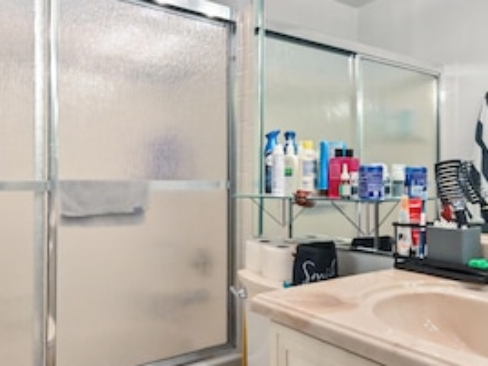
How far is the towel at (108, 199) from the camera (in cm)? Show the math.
Endpoints: (58, 199), (147, 199)
Actual span ≈ 33.0 cm
Span in pixels = 147 - 58 = 89 px
Focal length ≈ 470 px
Depth = focal length × actual span / span in pixels = 470 × 33.0 / 89 = 174.3 cm
